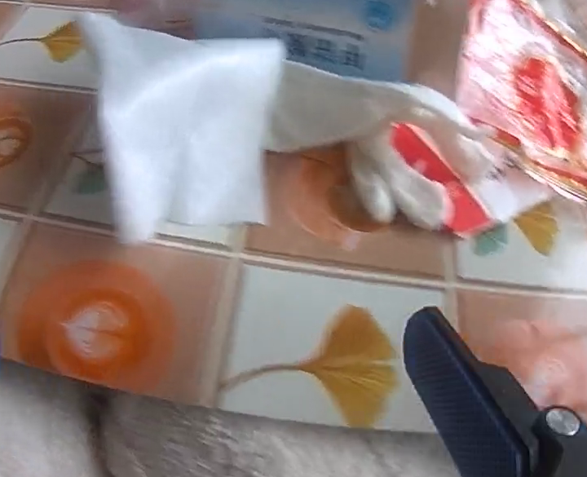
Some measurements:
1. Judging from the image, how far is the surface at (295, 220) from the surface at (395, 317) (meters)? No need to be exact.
0.07 m
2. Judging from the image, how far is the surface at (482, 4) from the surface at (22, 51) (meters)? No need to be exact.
0.32 m
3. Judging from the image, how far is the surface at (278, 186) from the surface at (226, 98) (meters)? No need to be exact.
0.05 m
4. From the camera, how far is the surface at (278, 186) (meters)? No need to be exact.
0.25 m
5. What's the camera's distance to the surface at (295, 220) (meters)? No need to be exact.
0.24 m
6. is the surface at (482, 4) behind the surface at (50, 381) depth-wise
yes
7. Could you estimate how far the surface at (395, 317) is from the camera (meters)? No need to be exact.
0.22 m
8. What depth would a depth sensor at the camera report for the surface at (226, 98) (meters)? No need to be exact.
0.22 m
